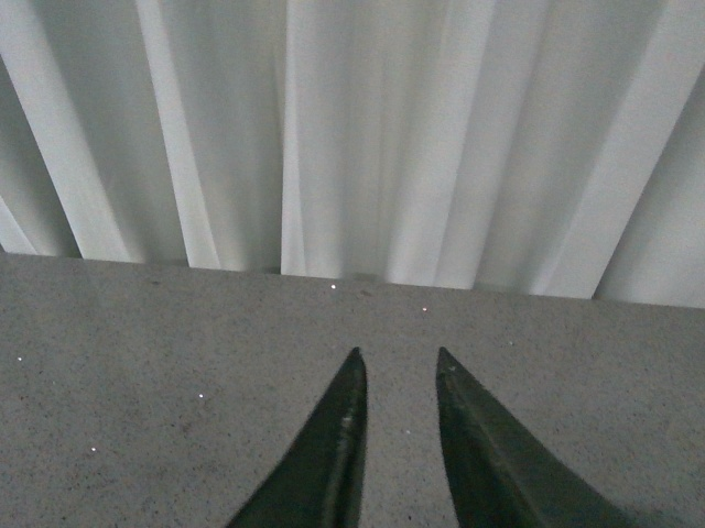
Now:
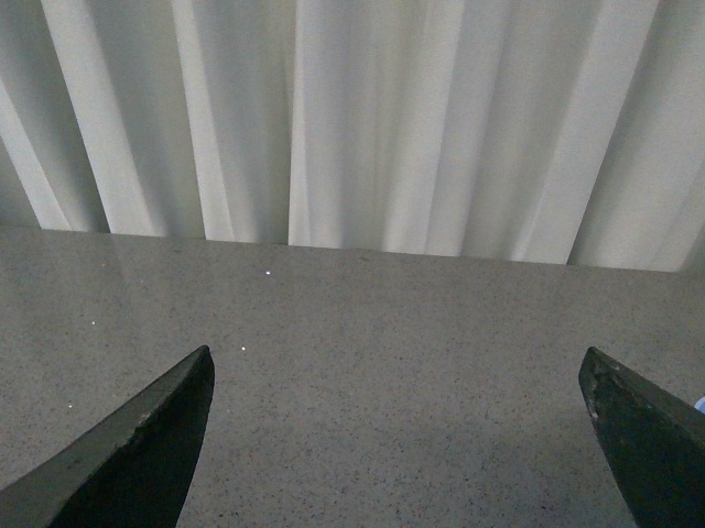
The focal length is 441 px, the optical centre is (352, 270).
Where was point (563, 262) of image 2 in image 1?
[588, 297]
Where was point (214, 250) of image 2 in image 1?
[197, 281]
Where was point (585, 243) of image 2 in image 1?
[614, 277]
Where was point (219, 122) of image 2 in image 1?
[198, 143]
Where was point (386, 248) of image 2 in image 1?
[390, 280]
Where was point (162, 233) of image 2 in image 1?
[139, 260]
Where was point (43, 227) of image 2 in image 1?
[7, 250]
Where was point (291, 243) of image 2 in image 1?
[284, 273]
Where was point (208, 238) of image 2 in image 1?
[191, 265]
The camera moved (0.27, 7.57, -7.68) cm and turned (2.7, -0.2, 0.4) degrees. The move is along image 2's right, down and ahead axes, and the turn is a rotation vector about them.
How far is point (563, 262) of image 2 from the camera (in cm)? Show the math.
Same point in image 1: (588, 297)
Lens distortion: small
Without the rotation = (588, 297) rotated by (-2.7, 0.2, -0.4) degrees = (591, 316)
Parallax in y = 316 - 262 = 54 px
Pixels from centre = 316 - 270 = 46 px
Depth = (focal length * move down - pixels from centre * move ahead) / parallax = (441 * 7.57 - 46 * (-7.68)) / 54 = (3338.37 - (-353.28)) / 54 = 3691.65 / 54 = 68.4 cm
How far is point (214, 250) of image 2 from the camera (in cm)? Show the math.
Same point in image 1: (197, 281)
Lens distortion: small
Without the rotation = (197, 281) rotated by (-2.7, 0.2, -0.4) degrees = (199, 303)
Parallax in y = 303 - 250 = 53 px
Pixels from centre = 303 - 270 = 33 px
Depth = (focal length * move down - pixels from centre * move ahead) / parallax = (441 * 7.57 - 33 * (-7.68)) / 53 = (3338.37 - (-253.44)) / 53 = 3591.81 / 53 = 67.8 cm
